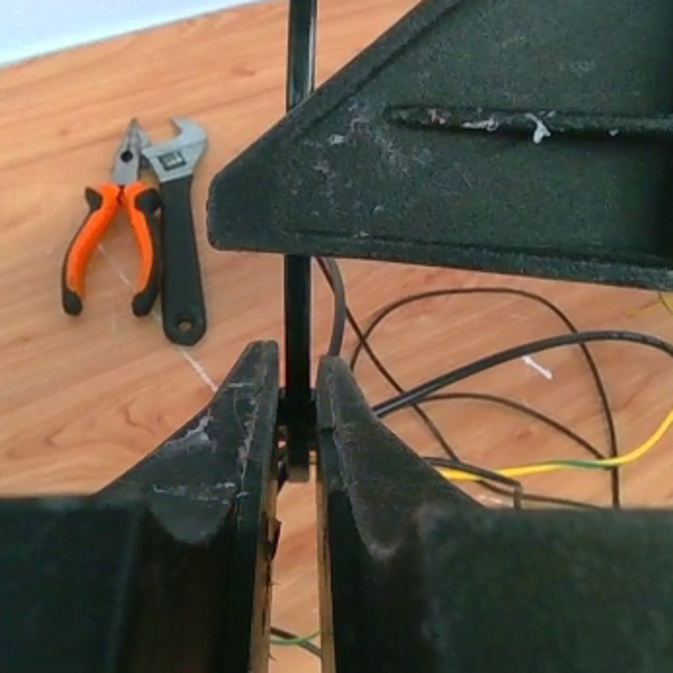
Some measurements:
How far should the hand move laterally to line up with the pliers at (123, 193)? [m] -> left: 0.116
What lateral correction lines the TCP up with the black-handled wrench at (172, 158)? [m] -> left: 0.091
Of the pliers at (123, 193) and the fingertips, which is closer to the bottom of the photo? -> the fingertips
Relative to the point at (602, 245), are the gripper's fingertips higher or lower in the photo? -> lower
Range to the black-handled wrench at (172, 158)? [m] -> 0.516
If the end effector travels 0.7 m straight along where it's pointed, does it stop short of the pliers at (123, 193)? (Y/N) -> N
